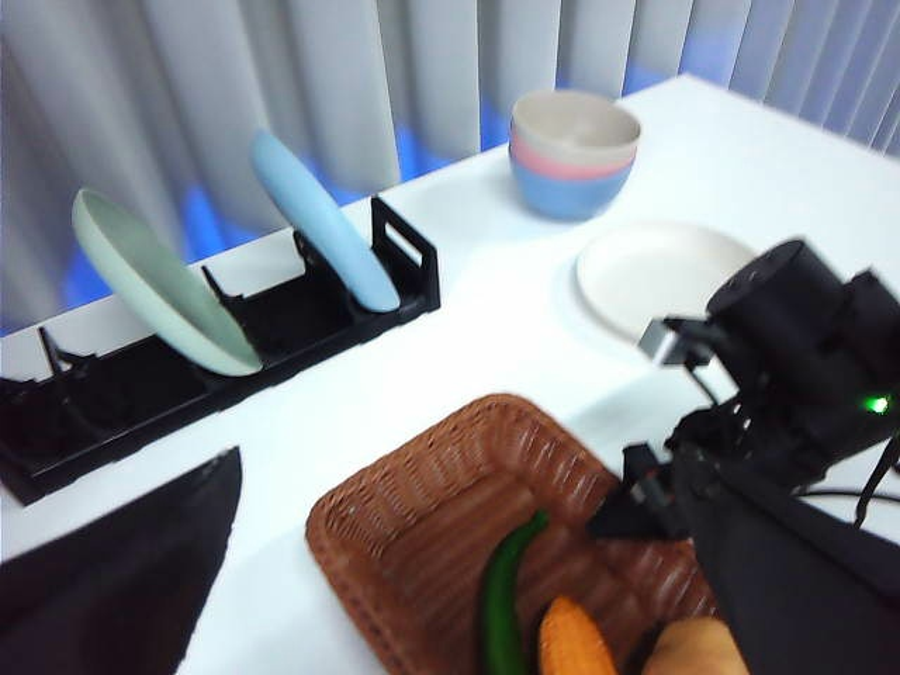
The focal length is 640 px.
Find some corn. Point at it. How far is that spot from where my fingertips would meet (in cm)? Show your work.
Where the fingertips would meet: at (460, 467), depth ~ 13.3 cm
Corn: at (577, 639), depth ~ 38.4 cm
Forward = object depth - fingertip depth = 38.4 - 13.3 = 25.1 cm
Right of the fingertips ~ 7.0 cm
Down from the fingertips ~ 15.3 cm
Distance = sqrt(forward**2 + right**2 + down**2) = sqrt(25.1**2 + 7.0**2 + 15.3**2) = 30.2 cm
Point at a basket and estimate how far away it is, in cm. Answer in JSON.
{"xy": [408, 533], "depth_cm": 47.8}
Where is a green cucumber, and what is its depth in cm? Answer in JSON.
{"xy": [505, 599], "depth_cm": 41.8}
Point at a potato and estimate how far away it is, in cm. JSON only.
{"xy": [696, 650], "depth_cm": 35.4}
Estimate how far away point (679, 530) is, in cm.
38.3
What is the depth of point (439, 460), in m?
0.481
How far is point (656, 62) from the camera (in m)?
1.044
